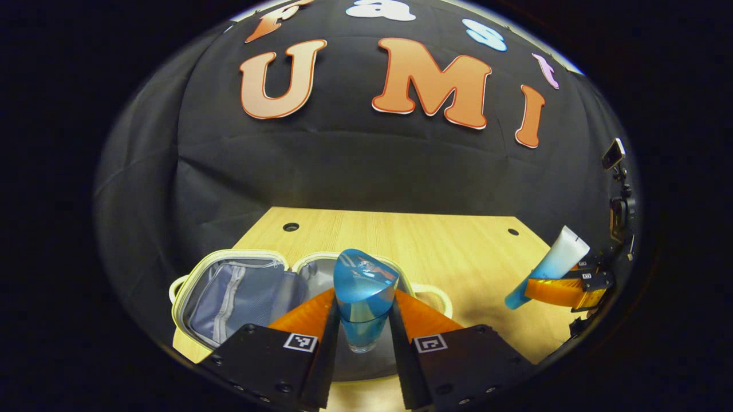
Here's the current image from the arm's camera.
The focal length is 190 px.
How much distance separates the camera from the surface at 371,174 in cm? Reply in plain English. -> Maybe 61.6 cm.
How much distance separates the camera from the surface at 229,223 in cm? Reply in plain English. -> Maybe 67.3 cm.
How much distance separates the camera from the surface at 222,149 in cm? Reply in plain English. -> Maybe 53.5 cm.
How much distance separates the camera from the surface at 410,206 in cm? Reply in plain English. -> Maybe 69.3 cm.
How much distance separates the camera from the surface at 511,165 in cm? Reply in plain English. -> Maybe 55.3 cm.
